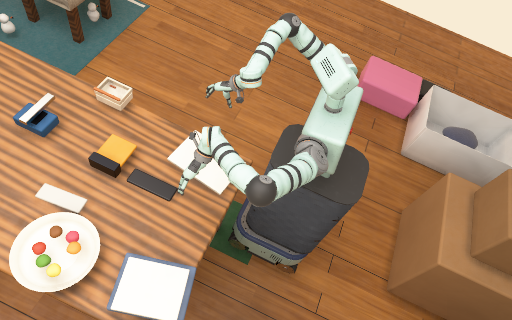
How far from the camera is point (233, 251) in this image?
226.7 centimetres

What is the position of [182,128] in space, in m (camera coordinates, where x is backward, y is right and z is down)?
(-1.729, -0.337, -0.145)

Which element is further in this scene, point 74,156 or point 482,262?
point 482,262

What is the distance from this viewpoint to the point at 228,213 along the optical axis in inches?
94.28

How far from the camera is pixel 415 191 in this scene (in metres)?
2.798

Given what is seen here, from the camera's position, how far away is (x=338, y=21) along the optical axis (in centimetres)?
376.3

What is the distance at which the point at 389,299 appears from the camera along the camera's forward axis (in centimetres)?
230.7

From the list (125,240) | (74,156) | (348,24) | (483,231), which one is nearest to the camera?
(125,240)

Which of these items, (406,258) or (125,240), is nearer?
(125,240)

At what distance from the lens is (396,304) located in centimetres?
229.9

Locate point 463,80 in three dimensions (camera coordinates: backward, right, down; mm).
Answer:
(-3650, 2010, -770)

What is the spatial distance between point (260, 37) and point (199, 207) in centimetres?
228.1

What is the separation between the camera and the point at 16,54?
176.7cm

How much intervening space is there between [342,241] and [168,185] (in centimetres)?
136.5

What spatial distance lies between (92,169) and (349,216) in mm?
1700

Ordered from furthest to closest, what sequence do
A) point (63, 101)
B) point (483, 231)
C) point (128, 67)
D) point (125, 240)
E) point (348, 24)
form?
point (348, 24)
point (128, 67)
point (483, 231)
point (63, 101)
point (125, 240)

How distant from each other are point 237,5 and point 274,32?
95.66 inches

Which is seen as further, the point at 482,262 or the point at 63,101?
the point at 482,262

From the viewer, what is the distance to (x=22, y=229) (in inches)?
53.23

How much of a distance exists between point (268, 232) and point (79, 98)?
114.6cm

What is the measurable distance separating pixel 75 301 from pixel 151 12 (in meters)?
2.694

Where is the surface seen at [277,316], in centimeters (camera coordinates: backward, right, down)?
(-212.1, 12.1, 88.1)

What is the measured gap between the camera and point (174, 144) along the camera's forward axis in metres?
1.674
